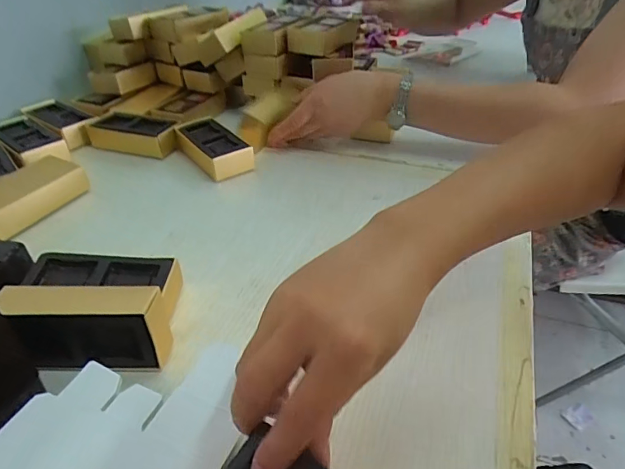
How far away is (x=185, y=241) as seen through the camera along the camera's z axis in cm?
44.6

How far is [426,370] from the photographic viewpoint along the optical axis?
32.2cm

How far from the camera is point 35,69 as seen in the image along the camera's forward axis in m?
0.704

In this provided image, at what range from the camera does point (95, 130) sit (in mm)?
596

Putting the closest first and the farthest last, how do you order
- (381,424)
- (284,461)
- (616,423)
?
(284,461), (381,424), (616,423)

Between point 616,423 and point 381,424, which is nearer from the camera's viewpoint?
point 381,424

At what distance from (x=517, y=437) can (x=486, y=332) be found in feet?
0.292

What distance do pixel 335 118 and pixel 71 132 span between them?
0.349 metres

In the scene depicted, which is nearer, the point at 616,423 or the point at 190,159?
the point at 190,159

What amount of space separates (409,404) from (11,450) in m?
0.237

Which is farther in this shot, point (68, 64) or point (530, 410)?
point (68, 64)

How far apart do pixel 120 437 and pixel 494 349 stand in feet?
0.869

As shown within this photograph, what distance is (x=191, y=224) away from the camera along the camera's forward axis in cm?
46.3

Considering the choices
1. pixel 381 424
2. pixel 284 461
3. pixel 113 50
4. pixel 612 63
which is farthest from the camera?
pixel 113 50

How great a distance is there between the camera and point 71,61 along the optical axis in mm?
722

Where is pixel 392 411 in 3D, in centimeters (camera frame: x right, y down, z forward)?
(5.3, 11.7, 29.4)

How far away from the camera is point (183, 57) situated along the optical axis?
26.88 inches

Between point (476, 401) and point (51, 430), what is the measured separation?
266mm

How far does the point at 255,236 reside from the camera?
44.8cm

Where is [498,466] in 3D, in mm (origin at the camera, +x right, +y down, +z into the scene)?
(112, 140, 268)

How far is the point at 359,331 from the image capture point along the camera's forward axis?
17.9cm

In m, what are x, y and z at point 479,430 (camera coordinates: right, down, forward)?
(0.108, 0.126, 0.286)

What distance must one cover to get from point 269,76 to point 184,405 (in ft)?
1.664
